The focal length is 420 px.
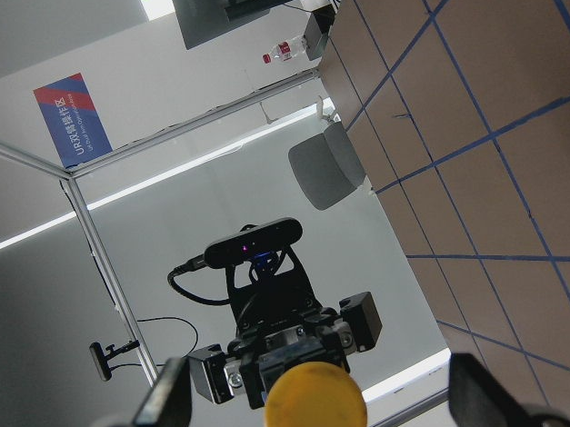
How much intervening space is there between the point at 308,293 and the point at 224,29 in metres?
1.272

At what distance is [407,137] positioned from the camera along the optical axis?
1.053 metres

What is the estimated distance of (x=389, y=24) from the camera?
902mm

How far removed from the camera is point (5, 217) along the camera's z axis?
2457mm

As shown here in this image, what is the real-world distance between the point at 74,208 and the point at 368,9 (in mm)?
1076

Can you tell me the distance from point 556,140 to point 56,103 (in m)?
2.771

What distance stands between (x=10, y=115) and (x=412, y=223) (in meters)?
2.547

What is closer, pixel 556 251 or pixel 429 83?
pixel 556 251

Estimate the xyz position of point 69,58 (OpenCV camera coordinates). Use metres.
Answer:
(-1.355, -0.976, 2.652)

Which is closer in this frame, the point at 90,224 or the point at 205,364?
the point at 205,364

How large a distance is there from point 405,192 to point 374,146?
0.580 feet

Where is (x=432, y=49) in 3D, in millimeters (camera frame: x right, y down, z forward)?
(281, -313, 804)

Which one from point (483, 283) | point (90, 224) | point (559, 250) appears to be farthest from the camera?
point (90, 224)

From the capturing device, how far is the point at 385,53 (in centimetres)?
97.8

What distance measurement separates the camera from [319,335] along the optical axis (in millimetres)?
240

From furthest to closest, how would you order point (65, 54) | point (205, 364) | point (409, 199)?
point (65, 54)
point (409, 199)
point (205, 364)

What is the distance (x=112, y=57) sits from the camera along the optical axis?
2672 millimetres

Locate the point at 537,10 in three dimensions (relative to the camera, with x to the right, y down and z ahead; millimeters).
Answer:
(331, -266, 548)

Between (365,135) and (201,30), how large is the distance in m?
0.622

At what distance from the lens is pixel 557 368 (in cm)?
86.9

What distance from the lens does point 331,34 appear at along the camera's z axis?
122.5 cm

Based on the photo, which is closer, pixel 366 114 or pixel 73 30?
pixel 366 114

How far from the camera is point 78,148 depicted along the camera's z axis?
2624 mm
